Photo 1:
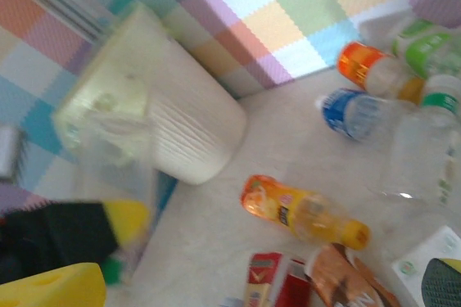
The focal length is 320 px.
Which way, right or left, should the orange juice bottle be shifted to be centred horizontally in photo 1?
Left

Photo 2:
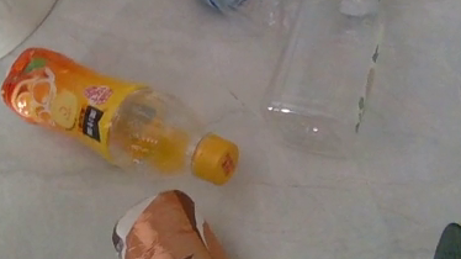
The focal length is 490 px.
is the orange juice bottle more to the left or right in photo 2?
Left

